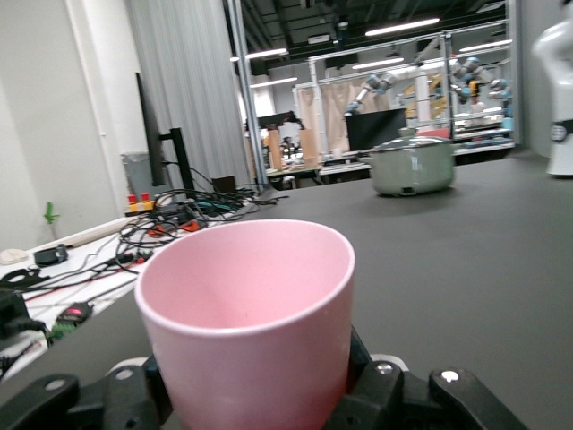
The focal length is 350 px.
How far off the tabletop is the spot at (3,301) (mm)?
50 mm
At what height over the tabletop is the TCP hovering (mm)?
90 mm
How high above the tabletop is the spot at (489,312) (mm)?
0 mm
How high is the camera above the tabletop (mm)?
180 mm
